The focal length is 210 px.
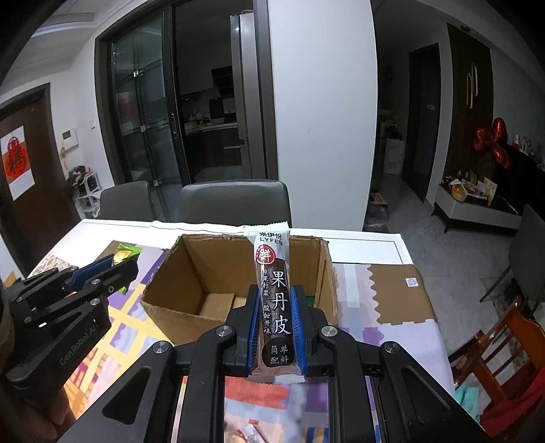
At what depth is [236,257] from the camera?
0.339 m

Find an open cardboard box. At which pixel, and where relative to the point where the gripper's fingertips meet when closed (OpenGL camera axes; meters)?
(177, 269), offset (-0.160, -0.020, -0.182)

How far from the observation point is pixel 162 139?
1.386 metres

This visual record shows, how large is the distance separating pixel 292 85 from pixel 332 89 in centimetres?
22.6

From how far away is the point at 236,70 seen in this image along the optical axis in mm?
1135

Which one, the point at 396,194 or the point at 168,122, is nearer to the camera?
the point at 168,122

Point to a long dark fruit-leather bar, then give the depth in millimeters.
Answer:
(274, 273), 118 millimeters

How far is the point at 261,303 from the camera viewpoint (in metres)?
0.105

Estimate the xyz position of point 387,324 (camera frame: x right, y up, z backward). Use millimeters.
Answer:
(208, -167, -325)

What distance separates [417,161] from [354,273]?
113.04 inches

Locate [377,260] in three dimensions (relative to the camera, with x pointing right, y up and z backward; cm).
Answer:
(24.9, -6.4, -47.0)

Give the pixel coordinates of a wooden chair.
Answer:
(504, 344)

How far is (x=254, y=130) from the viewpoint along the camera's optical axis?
4.384 ft

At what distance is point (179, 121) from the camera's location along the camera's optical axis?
1.267 meters

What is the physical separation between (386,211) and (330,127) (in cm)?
90.9

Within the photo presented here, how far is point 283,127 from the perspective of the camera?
1.121 m

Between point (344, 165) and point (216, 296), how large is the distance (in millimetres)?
1109

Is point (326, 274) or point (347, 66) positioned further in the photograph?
point (347, 66)

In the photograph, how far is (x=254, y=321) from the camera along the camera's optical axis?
0.273 ft

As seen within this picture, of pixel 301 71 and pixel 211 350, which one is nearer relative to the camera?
pixel 211 350
